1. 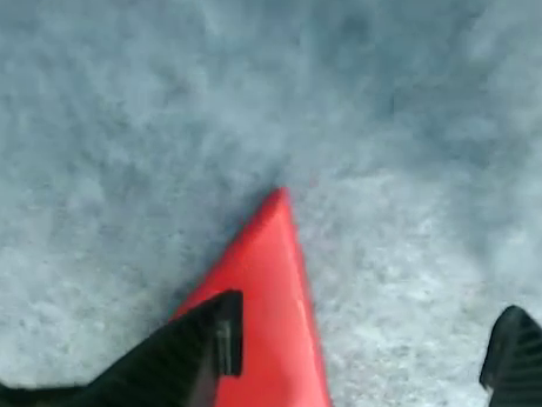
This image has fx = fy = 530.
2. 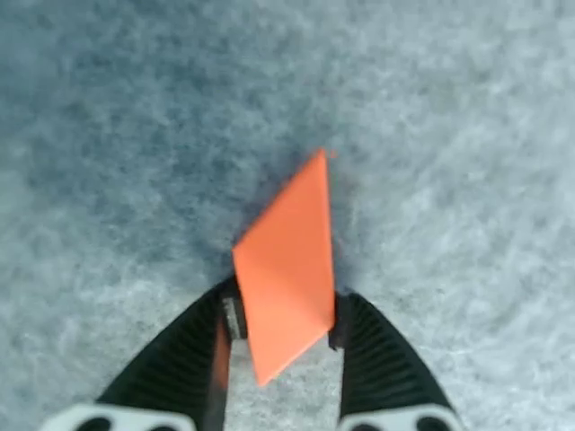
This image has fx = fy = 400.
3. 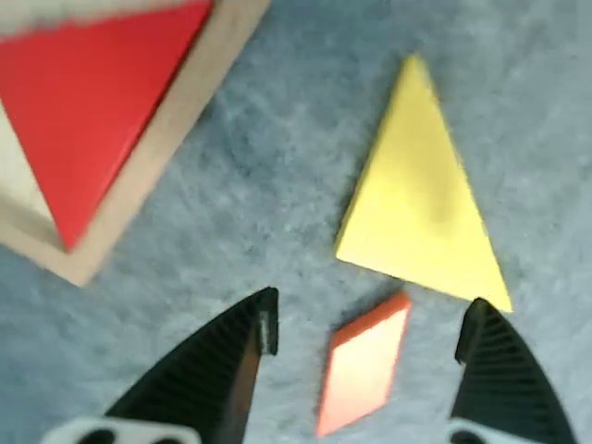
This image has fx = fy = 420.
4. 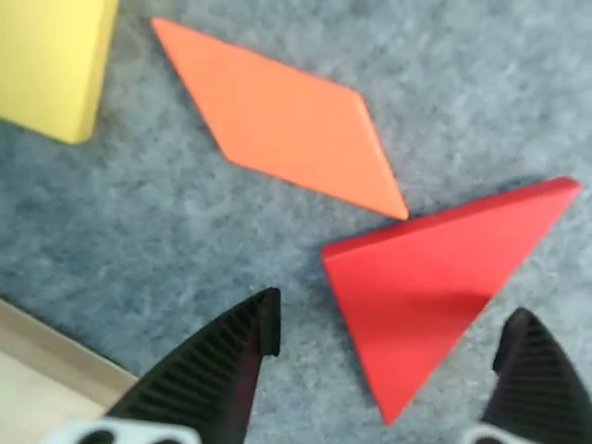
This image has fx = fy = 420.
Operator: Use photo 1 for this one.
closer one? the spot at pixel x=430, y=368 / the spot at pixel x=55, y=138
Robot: the spot at pixel x=55, y=138
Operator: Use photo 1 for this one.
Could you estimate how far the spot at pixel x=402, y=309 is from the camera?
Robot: 13.5 cm
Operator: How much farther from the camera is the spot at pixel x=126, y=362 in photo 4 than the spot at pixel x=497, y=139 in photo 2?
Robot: 5.1 cm
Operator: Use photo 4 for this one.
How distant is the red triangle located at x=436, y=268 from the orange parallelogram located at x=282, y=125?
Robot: 5.6 cm
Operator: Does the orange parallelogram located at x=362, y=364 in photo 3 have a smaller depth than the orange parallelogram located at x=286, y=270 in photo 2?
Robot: no
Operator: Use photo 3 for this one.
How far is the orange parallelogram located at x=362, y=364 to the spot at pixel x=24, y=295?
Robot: 13.1 cm
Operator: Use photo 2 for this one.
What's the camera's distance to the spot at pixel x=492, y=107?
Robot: 8.7 cm
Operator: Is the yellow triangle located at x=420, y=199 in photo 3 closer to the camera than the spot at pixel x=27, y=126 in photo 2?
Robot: no
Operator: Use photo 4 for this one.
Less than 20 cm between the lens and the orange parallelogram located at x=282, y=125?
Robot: yes
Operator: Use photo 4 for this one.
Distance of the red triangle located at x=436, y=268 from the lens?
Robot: 11.4 cm
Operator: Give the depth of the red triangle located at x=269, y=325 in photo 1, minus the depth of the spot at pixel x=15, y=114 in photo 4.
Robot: 3.1 cm
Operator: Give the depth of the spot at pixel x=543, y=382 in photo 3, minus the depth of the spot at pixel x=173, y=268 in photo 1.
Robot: -4.8 cm
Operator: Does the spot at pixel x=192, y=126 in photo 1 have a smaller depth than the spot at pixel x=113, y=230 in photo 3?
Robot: yes
